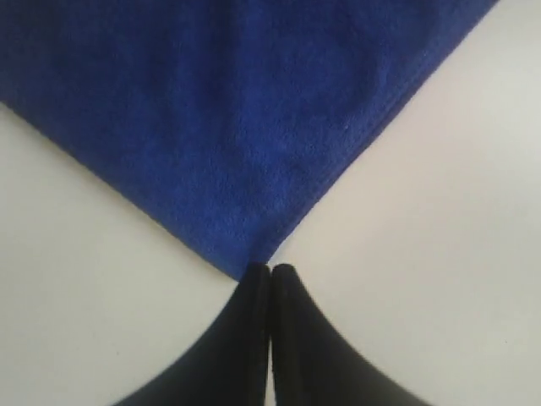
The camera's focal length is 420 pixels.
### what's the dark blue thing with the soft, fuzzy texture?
a cloth or towel

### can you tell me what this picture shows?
a dark blue cloth with one corner pointing toward a black gripper, on a plain off-white surface.

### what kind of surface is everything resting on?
it's a plain, smooth, off-white surface.

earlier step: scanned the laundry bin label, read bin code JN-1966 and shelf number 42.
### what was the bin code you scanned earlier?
JN-1966

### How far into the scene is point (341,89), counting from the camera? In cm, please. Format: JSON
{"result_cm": 20.9}

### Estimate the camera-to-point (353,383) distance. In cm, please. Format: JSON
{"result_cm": 6.5}

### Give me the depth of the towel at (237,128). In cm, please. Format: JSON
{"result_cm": 20.5}

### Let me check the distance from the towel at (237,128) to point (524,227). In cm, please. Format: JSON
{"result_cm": 16.6}

